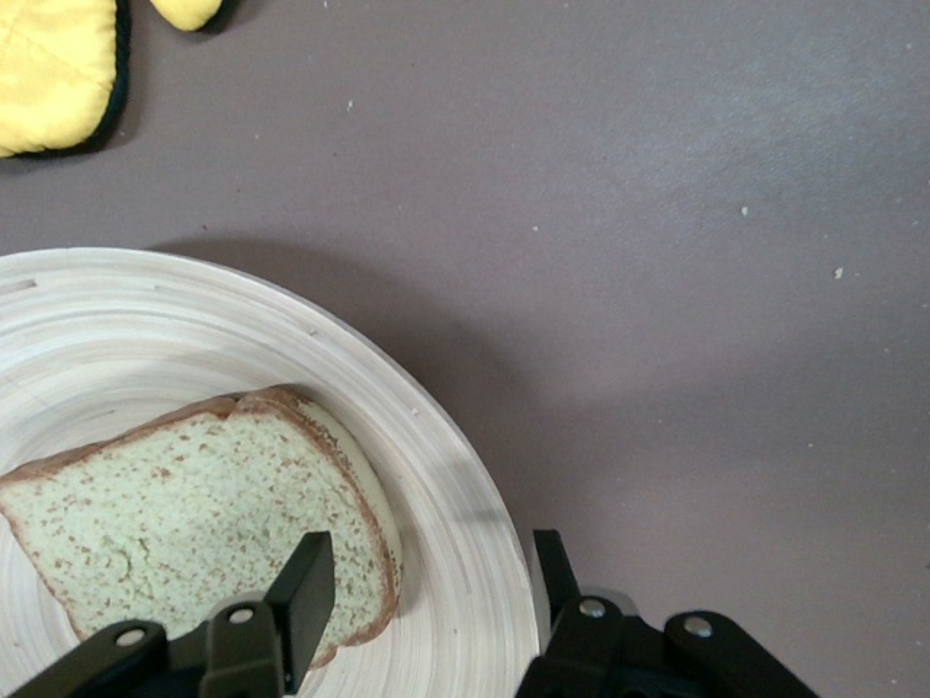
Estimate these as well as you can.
(1) What do the fingertips have to move, sideways, up/down and forward/back, to reach the plate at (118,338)?
Solution: 4.6 inches left, 2.3 inches up, 1.9 inches forward
(2) Is the bread at a distance of less than 10 inches from the tips of the gripper fingers? Write 1 for yes and 0 for no.
Solution: 1
